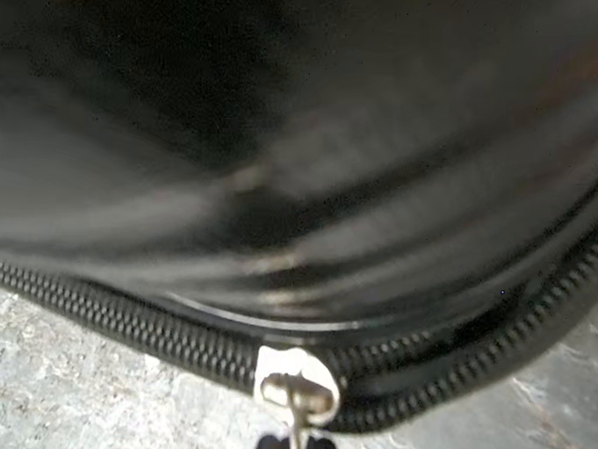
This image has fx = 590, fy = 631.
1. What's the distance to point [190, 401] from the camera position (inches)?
8.5 inches
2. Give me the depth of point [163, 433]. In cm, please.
21.6 centimeters
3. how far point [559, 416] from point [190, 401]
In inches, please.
4.7 inches
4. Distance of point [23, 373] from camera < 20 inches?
Yes
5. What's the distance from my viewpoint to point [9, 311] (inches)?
9.7 inches
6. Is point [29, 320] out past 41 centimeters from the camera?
No
